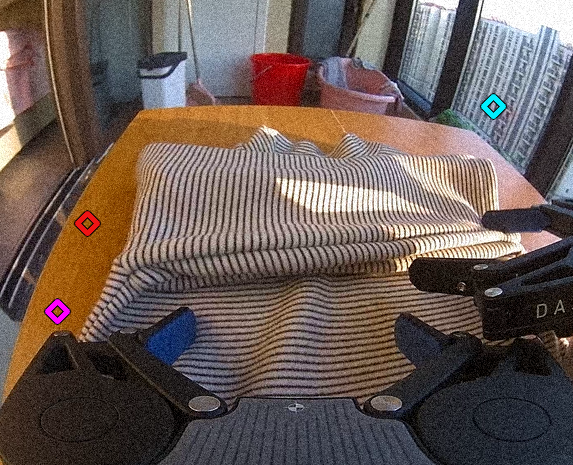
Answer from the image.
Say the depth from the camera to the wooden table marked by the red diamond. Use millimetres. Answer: The wooden table marked by the red diamond sits 205 mm from the camera.
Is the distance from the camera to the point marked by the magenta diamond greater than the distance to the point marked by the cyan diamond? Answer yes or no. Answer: No.
